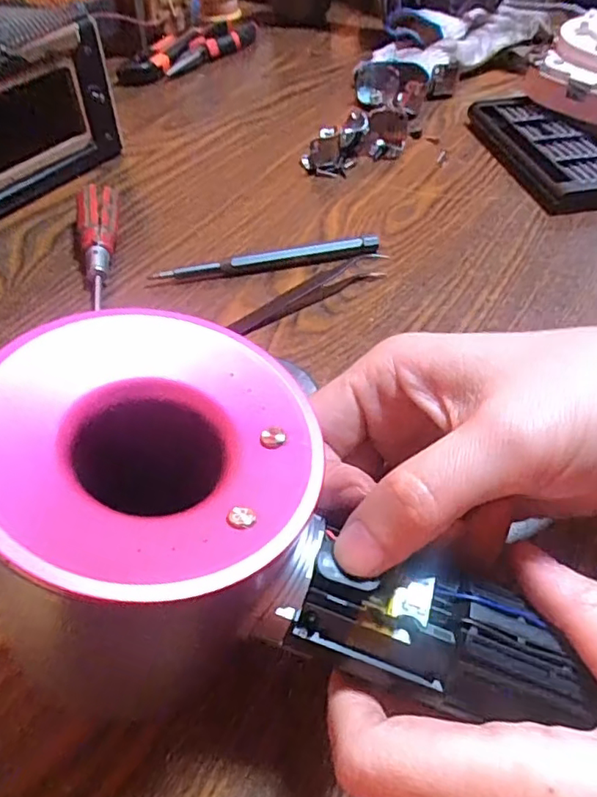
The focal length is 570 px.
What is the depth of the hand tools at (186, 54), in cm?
60.8
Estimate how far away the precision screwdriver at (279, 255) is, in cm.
34.4
